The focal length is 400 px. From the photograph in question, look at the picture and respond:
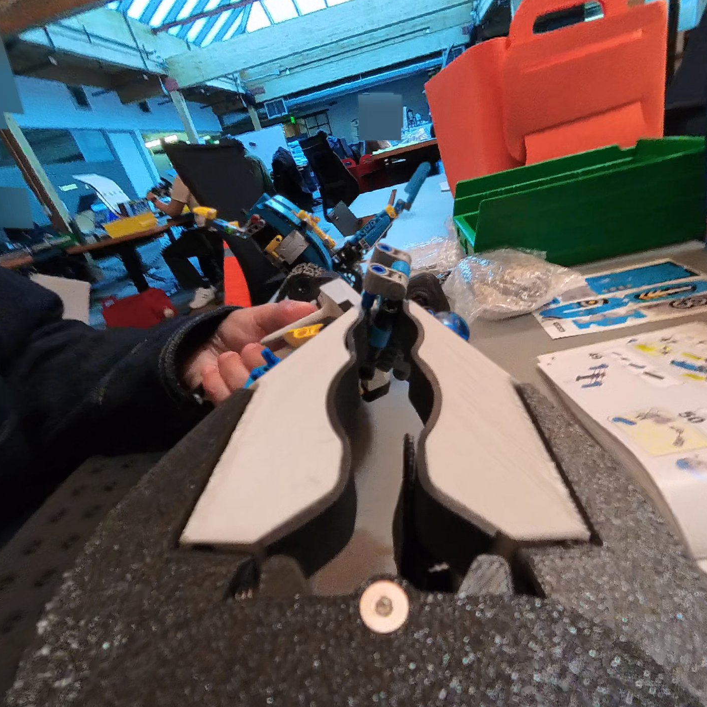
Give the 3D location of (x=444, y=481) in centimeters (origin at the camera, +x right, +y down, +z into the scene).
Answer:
(1.7, 2.3, 7.1)

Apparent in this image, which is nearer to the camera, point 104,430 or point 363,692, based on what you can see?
point 363,692

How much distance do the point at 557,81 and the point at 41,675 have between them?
739 mm

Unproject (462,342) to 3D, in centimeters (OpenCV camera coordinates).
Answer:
(3.1, -0.3, 10.8)

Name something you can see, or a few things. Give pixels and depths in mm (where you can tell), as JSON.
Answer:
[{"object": "crumpled clear bag", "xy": [501, 278]}, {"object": "green bin", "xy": [585, 210], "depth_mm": 433}, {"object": "sticker sheet", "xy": [637, 291], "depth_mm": 372}, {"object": "orange carrier", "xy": [559, 90], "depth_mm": 556}]

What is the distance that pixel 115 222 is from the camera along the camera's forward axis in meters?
3.196

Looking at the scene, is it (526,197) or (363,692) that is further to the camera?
(526,197)

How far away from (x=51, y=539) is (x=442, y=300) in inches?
11.80

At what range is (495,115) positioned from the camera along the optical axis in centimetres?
59.9

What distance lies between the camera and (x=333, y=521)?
72 mm

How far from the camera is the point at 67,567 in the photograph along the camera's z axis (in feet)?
0.767

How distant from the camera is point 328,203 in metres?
3.391

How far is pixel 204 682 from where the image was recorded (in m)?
0.047

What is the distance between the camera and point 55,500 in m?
0.287

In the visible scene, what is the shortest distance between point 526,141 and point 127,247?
3.547 metres

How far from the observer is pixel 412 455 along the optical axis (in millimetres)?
259

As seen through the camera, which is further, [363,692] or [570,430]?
[570,430]

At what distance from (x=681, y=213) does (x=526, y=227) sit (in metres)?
0.175
